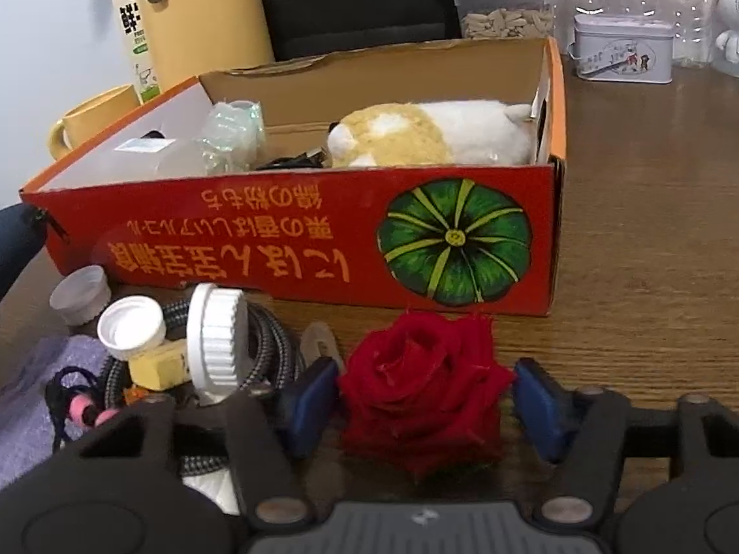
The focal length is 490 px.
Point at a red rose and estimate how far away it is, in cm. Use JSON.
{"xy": [426, 383], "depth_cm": 12.3}
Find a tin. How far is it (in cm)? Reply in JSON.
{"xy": [622, 50], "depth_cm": 43.8}
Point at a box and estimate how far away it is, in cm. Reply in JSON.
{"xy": [309, 233], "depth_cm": 19.5}
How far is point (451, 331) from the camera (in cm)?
13.8
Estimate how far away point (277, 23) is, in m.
0.54
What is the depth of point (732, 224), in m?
0.23
